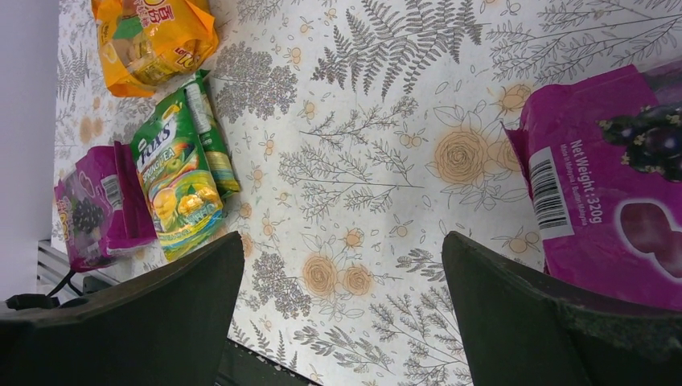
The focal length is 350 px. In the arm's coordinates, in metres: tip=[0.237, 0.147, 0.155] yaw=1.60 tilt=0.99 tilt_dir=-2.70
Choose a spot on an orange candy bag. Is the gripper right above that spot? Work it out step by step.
Orange candy bag: pixel (157, 36)
Going straight down, the gripper lands at: (442, 219)
Gap right in the image: about -0.287 m
Gap up in the image: about 0.191 m
Image right, in the arm's axes = (cos(yaw), sin(yaw)) = (cos(1.60), sin(1.60)) = (-0.029, 1.000)
Image up, in the arm's axes = (-sin(yaw), cos(yaw)) = (-1.000, -0.029)
Move = gap right * image right + gap up * image up = -0.287 * (-0.029, 1.000) + 0.191 * (-1.000, -0.029) = (-0.183, -0.293) m
New position = tip + move = (0.237, 0.147) + (-0.183, -0.293) = (0.054, -0.146) m
Length of the move = sqrt((-0.183)^2 + (-0.293)^2) = 0.345 m
Lined up (within 0.02 m)? 0.345 >= 0.02, so no
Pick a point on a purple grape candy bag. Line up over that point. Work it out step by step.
Purple grape candy bag: pixel (107, 227)
Going straight down, the gripper lands at: (442, 219)
Gap right in the image: about -0.394 m
Gap up in the image: about -0.019 m
Image right, in the arm's axes = (cos(yaw), sin(yaw)) = (cos(1.60), sin(1.60)) = (-0.029, 1.000)
Image up, in the arm's axes = (-sin(yaw), cos(yaw)) = (-1.000, -0.029)
Move = gap right * image right + gap up * image up = -0.394 * (-0.029, 1.000) + (-0.019) * (-1.000, -0.029) = (0.030, -0.393) m
New position = tip + move = (0.237, 0.147) + (0.030, -0.393) = (0.267, -0.246) m
Length of the move = sqrt(0.030^2 + (-0.393)^2) = 0.394 m
Lined up already (within 0.02 m)? 0.394 >= 0.02, so no
